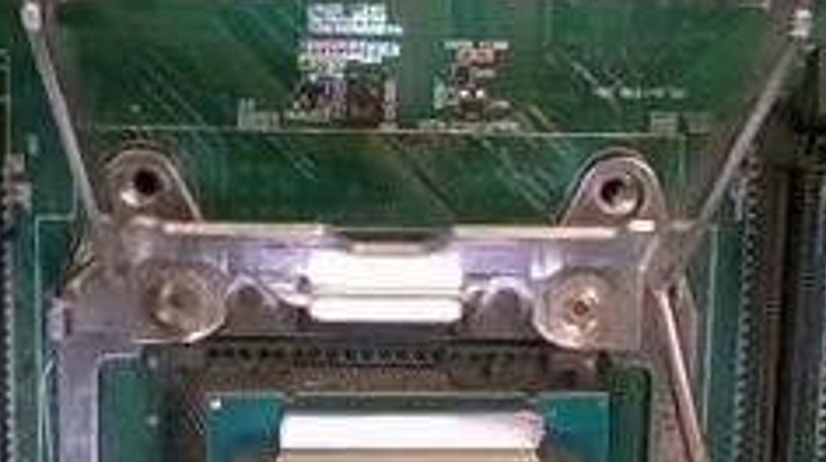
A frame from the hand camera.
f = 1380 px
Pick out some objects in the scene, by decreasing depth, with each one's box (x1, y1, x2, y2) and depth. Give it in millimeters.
- silver screw: [144, 270, 220, 340]; 157 mm
- silver screw: [546, 273, 609, 343]; 157 mm

